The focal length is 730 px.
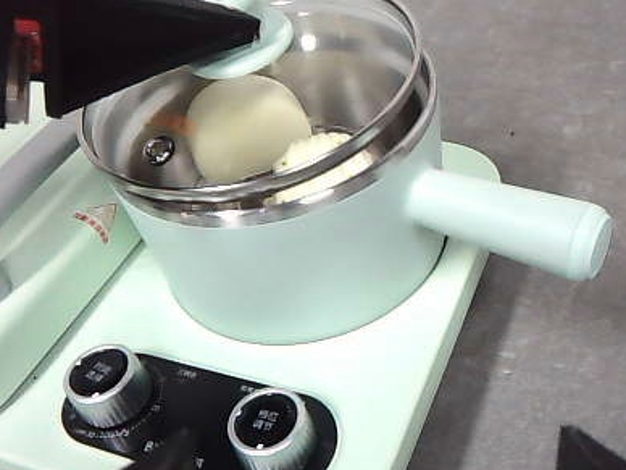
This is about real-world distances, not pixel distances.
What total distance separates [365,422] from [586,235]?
0.119 m

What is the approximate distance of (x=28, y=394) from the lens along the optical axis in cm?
35.3

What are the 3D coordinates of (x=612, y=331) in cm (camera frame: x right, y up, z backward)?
(15.8, -5.1, -37.3)

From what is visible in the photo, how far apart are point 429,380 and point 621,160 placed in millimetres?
240

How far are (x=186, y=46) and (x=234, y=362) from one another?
0.143 meters

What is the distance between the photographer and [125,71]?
28.8 cm

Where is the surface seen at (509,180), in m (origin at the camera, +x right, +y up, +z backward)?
(0.130, 0.037, -0.477)

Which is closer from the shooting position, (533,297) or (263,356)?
(263,356)

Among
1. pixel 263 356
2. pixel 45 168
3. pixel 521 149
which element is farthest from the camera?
pixel 521 149

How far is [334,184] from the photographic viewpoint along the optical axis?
286 millimetres

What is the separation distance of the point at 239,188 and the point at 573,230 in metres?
0.129

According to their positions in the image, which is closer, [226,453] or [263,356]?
[226,453]

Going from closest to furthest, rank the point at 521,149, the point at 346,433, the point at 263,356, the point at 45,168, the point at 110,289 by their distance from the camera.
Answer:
the point at 346,433, the point at 263,356, the point at 45,168, the point at 110,289, the point at 521,149

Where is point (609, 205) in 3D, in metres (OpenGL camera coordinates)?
(0.183, 0.018, -0.440)

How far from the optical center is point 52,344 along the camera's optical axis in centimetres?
36.8

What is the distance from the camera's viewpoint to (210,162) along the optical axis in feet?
1.234

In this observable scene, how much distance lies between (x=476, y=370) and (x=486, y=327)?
0.030 m

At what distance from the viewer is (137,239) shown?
411 mm

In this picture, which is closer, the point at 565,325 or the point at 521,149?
the point at 565,325

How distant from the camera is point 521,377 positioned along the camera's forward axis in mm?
365

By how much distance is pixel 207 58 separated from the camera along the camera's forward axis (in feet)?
1.028

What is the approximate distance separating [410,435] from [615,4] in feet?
1.516

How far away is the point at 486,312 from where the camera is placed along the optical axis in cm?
40.0
